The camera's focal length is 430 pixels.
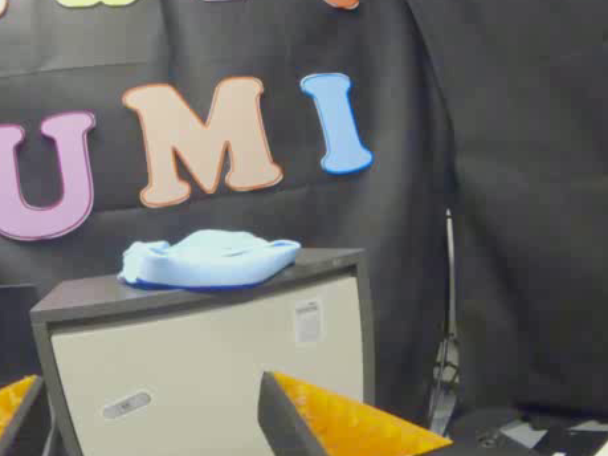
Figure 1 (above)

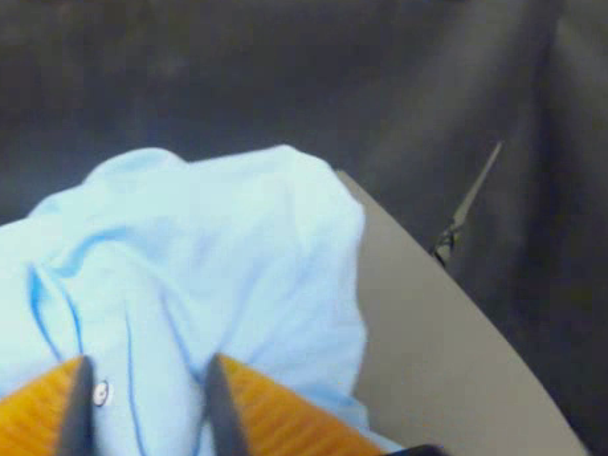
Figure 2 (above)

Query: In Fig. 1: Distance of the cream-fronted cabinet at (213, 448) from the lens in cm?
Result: Depth: 36.5 cm.
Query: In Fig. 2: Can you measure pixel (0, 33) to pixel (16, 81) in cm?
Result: My estimate is 5.7 cm.
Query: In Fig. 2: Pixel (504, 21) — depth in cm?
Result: Approximately 52.2 cm.
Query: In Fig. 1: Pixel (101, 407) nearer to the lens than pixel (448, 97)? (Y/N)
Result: Y
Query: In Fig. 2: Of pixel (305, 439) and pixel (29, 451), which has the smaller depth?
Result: The closer one is pixel (29, 451).
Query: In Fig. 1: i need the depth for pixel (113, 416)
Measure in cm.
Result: Depth: 32.6 cm.
